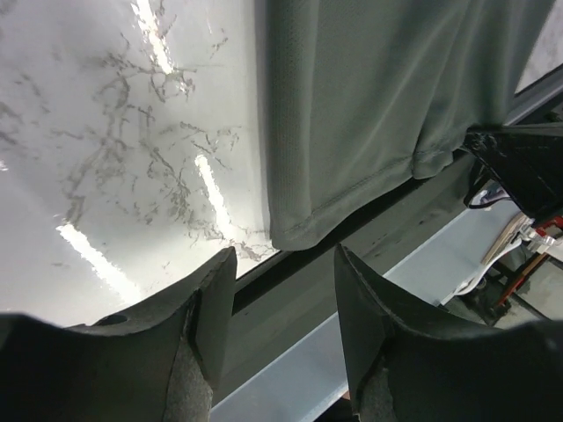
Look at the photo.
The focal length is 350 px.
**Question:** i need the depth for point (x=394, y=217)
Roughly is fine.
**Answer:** 297 mm

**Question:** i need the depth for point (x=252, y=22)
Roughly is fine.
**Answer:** 117 mm

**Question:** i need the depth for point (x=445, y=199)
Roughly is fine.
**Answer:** 347 mm

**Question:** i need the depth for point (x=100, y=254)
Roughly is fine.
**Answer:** 137 mm

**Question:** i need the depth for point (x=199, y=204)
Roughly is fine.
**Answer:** 154 mm

